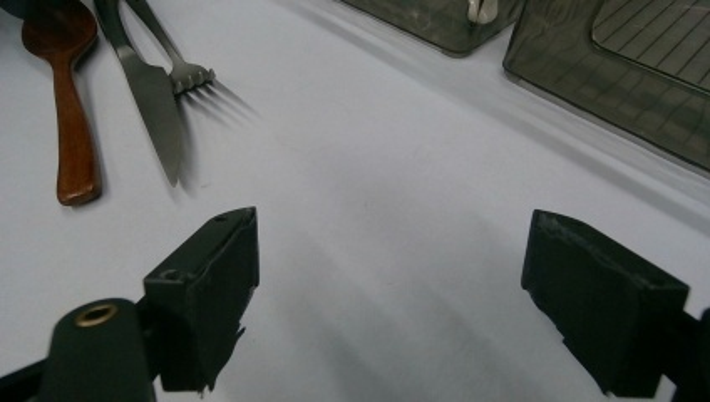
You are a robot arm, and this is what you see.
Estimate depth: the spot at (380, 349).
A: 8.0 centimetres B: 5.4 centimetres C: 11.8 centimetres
C
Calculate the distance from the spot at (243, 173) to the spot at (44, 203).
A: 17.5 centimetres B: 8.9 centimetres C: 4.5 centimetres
B
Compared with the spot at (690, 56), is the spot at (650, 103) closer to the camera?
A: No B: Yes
B
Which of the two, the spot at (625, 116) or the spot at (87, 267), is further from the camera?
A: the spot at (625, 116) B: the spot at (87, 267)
A
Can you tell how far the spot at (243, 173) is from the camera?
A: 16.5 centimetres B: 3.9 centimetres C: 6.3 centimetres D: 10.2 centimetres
A
